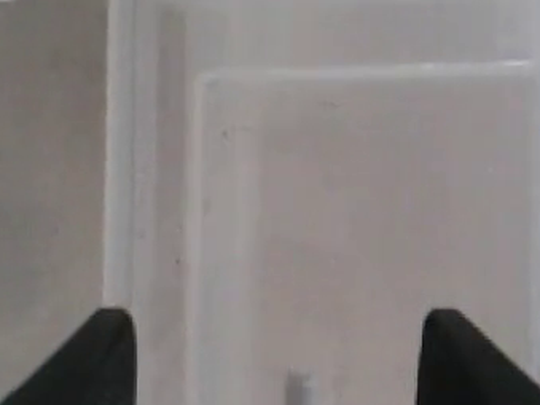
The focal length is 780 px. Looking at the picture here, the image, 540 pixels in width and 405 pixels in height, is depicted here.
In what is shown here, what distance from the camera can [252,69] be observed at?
161 millimetres

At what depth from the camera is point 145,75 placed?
0.545ft

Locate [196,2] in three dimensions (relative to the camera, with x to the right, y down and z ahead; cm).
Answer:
(-1.5, -4.2, 16.2)

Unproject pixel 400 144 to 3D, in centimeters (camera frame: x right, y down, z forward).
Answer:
(2.6, -1.1, 15.4)

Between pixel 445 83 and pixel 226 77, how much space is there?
45mm

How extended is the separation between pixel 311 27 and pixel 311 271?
5.0 centimetres

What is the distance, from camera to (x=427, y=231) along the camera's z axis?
0.503 feet

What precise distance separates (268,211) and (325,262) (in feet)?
0.051

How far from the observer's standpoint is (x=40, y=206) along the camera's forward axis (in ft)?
0.563

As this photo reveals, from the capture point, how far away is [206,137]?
165 mm

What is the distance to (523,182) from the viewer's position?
145mm

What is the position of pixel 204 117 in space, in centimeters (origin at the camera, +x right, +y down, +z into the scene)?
(-1.4, -1.8, 16.5)

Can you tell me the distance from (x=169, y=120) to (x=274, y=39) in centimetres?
2.8

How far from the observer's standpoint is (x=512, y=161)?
0.146 m

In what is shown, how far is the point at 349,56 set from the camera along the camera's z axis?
0.510ft

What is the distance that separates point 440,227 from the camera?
0.153 metres

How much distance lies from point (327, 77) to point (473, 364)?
0.247 ft

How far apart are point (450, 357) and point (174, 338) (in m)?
0.081

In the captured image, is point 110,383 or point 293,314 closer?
point 110,383

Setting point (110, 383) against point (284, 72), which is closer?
point (110, 383)
